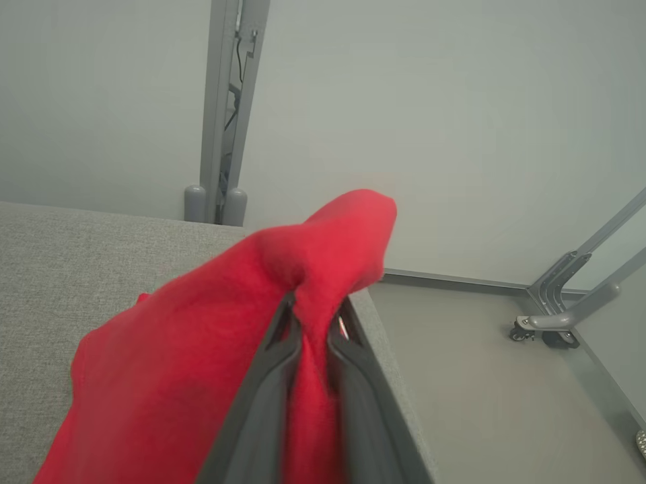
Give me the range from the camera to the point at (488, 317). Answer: 1053 millimeters from the camera.
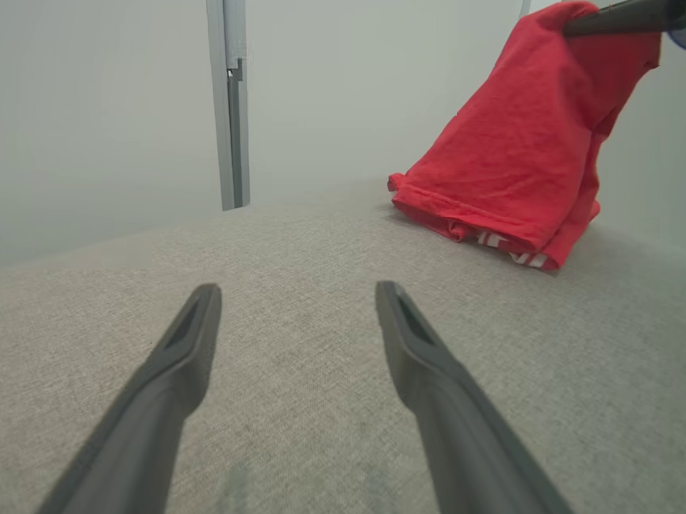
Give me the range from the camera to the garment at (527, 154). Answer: 313 millimeters from the camera.
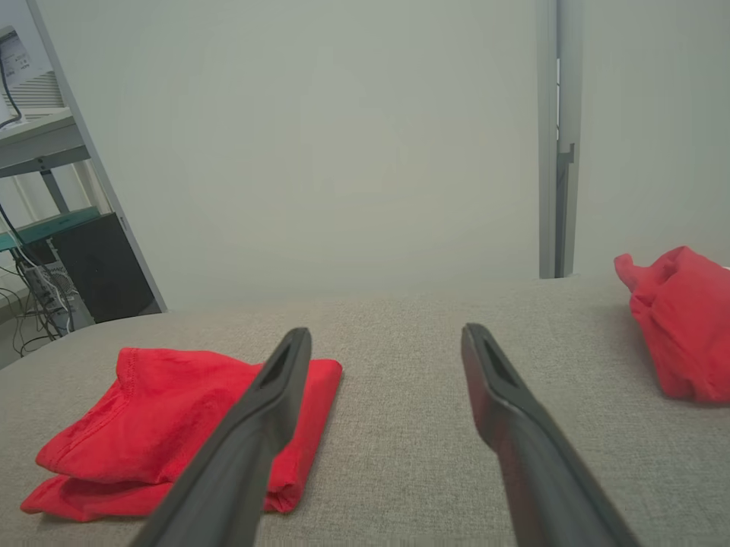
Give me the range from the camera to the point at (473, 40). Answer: 670 millimeters from the camera.
